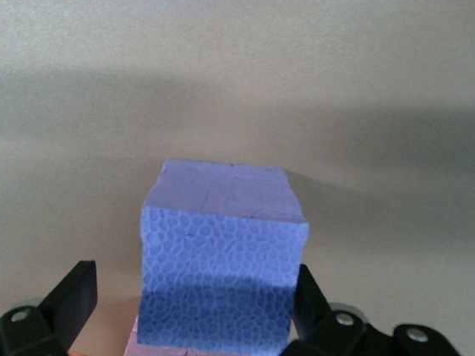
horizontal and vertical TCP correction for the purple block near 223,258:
right 0.01m, then up 0.03m
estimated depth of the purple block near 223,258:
0.12m
